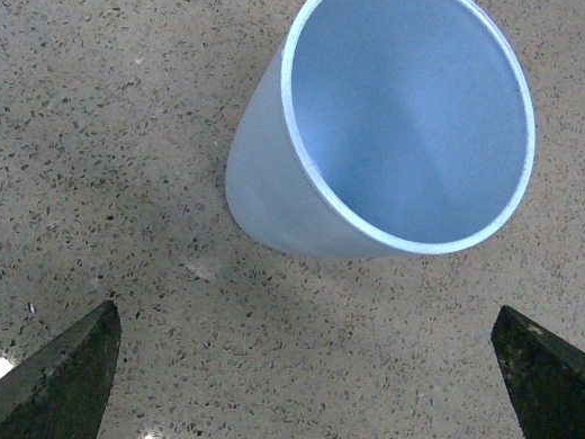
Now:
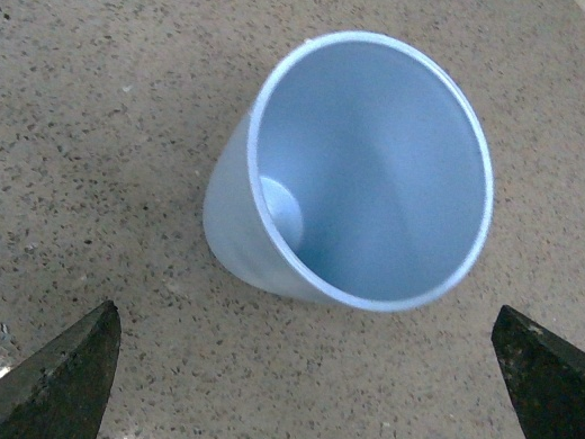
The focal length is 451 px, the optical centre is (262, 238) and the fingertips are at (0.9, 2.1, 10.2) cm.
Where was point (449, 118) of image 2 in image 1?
[483, 56]
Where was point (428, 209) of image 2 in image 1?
[463, 158]
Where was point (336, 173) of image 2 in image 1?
[362, 132]
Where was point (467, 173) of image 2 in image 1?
[505, 114]
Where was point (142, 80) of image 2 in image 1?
[154, 51]
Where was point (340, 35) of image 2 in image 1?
out of view
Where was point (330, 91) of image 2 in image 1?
[355, 36]
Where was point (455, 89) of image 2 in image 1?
[488, 22]
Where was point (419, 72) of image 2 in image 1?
[447, 6]
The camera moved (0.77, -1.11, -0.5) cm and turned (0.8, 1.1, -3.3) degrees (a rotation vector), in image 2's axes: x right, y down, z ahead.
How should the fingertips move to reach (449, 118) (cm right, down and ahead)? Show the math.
In image 1: (483, 56)
Lens distortion: small
With the camera's turn undone = (483, 56) rotated by (-0.8, -1.1, 3.3) degrees = (481, 77)
Shift in y = 77 - 118 = -41 px
Pixels from centre = 77 - 238 = -161 px
Depth = (focal length · move down - pixels from centre · move ahead) / shift = (451 · (-1.11) - (-161) · (-0.5)) / (-41) = (-500.61 - 80.5) / (-41) = -581.11 / (-41) = 14.2 cm
Right of the camera = (x - centre x) · depth / focal length = (449 - 262) · 14.2 / 451 = 5.9 cm
Down from the camera = (y - centre y) · depth / focal length = (118 - 238) · 14.2 / 451 = -3.8 cm
Offset = (right, down, depth) - fingertips = (5.9, -3.8, 14.2) - (0.9, 2.1, 10.2) = (5.0, -5.9, 4.0) cm
Between the fingers? no
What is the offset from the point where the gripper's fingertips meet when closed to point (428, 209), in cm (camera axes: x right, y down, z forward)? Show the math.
In image 1: (463, 158)
Lens distortion: small
With the camera's turn undone = (463, 158) rotated by (-0.8, -1.1, 3.3) degrees = (456, 176)
Shift in y = 176 - 209 = -33 px
Pixels from centre = 176 - 238 = -62 px
Depth = (focal length · move down - pixels from centre · move ahead) / shift = (451 · (-1.11) - (-62) · (-0.5)) / (-33) = (-500.61 - 31) / (-33) = -531.61 / (-33) = 16.1 cm
Right of the camera = (x - centre x) · depth / focal length = (428 - 262) · 16.1 / 451 = 5.9 cm
Down from the camera = (y - centre y) · depth / focal length = (209 - 238) · 16.1 / 451 = -1.0 cm
Offset = (right, down, depth) - fingertips = (5.9, -1.0, 16.1) - (0.9, 2.1, 10.2) = (5.0, -3.1, 5.9) cm
Between the fingers? no
